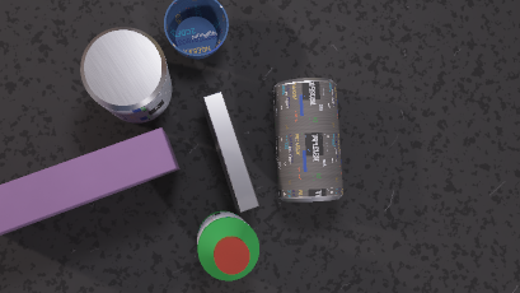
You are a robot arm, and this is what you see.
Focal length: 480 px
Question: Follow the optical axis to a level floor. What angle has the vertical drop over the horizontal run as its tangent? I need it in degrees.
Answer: approx. 82°

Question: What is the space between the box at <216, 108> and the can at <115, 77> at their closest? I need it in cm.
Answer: approx. 3.5 cm

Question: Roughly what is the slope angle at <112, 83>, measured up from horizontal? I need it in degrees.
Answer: approx. 0°

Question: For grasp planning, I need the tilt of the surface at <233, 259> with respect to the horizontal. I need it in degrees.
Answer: approx. 0°

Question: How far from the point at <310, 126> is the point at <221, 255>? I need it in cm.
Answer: approx. 15.5 cm

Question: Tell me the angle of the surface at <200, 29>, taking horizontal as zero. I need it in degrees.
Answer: approx. 0°

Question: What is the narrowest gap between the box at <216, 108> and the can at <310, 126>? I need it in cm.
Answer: approx. 2.6 cm

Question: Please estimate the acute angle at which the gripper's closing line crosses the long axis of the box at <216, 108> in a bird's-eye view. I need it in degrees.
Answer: approx. 71°

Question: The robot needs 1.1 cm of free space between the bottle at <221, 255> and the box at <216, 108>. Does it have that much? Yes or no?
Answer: no

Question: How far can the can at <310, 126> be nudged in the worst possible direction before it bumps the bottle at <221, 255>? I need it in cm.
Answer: approx. 4.3 cm

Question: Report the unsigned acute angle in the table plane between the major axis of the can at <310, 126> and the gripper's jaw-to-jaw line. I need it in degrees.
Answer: approx. 87°

